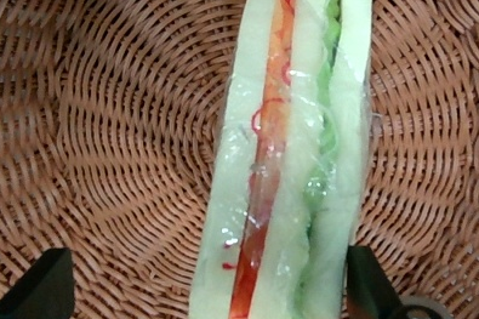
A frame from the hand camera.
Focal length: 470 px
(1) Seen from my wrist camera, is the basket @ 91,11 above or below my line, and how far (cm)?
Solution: up by 8.4
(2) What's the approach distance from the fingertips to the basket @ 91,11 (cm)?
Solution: 8.5
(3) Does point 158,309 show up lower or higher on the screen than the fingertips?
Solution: lower
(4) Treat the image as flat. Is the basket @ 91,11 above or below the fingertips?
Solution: above
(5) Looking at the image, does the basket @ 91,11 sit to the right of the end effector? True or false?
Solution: false
